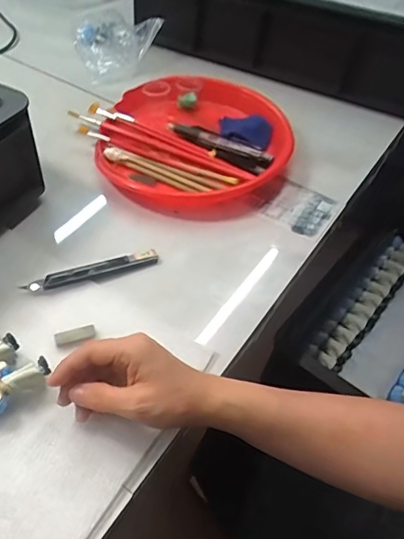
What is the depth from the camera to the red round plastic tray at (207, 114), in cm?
60.0
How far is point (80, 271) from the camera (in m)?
0.466
